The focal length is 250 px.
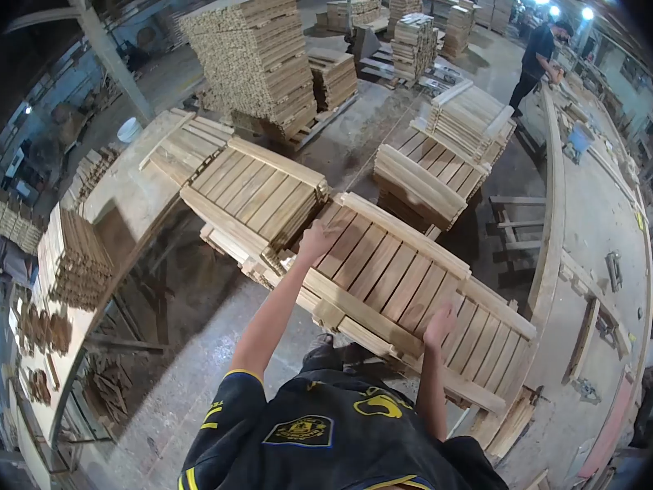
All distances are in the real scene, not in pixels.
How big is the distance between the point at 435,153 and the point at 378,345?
0.81m

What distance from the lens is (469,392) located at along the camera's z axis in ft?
1.75

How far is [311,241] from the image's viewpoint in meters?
0.56

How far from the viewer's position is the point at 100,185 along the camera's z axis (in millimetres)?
1023

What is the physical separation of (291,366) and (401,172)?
120.5cm

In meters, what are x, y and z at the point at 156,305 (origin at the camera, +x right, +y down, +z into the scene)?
(-1.226, 0.430, 1.461)

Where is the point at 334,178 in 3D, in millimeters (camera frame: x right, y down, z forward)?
(64, -496, 1826)

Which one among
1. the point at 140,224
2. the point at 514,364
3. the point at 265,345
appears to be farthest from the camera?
the point at 140,224

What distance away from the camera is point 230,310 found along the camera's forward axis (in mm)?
1473

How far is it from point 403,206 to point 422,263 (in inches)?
21.53

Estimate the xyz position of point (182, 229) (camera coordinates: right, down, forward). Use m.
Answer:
(-1.108, -0.125, 1.698)

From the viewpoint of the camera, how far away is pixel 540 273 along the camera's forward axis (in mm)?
710

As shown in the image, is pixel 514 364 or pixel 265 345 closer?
pixel 265 345

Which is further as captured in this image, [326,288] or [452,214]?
[452,214]

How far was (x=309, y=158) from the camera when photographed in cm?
190.1

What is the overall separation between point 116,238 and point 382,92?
2.53 metres

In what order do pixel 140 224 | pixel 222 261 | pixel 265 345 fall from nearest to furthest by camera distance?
pixel 265 345 → pixel 140 224 → pixel 222 261

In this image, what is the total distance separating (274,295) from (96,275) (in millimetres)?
887

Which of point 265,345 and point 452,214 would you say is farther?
point 452,214

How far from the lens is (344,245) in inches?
26.90

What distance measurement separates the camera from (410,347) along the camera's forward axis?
0.55 meters

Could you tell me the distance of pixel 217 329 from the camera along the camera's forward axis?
1437mm

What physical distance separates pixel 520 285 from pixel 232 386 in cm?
191.3
